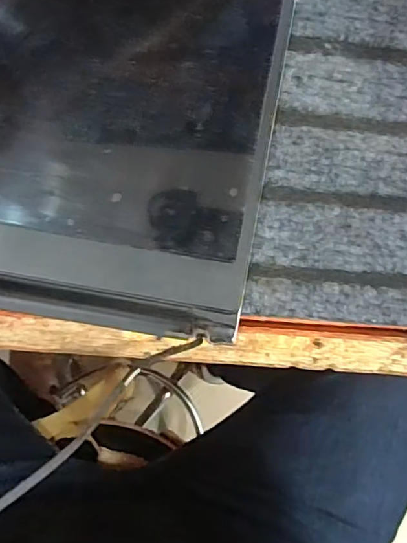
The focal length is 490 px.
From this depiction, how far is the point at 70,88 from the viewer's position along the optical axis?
0.668 feet

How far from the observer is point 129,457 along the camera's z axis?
1.955 ft

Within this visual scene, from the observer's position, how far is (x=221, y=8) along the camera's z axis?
0.205 metres

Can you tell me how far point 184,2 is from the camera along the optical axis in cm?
20.4

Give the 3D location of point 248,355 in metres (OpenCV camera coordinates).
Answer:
(0.021, 0.036, 0.227)

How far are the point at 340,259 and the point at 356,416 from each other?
289mm

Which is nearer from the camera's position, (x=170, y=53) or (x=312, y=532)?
(x=170, y=53)

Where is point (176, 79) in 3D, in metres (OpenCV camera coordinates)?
(-0.012, -0.086, 0.207)

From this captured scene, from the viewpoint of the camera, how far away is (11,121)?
0.205 metres

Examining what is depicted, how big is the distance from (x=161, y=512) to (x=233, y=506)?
0.185ft

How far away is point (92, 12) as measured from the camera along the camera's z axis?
20.1 centimetres

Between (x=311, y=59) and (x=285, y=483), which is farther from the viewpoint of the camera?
(x=285, y=483)

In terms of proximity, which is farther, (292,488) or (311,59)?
(292,488)

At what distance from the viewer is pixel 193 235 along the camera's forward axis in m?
0.212

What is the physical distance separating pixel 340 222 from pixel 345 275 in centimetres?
2.4

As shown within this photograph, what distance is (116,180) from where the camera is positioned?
0.686 feet

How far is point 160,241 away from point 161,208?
0.014 meters

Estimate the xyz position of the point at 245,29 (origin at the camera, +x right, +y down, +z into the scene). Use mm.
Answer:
(19, -110, 206)

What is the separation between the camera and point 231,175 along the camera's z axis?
21.1 centimetres

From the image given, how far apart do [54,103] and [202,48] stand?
70 mm

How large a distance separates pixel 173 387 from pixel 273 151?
753mm
